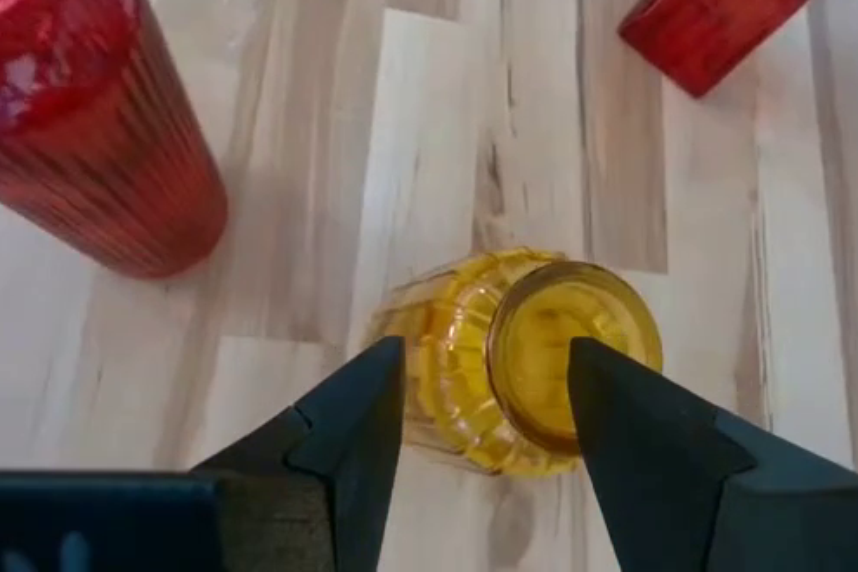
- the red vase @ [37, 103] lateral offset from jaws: Left: 2.9 inches.
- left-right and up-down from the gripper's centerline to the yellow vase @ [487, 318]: Left: 0.1 inches and up: 0.3 inches.
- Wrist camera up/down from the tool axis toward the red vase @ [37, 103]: Up.
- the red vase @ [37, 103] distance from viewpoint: 3.4 inches.
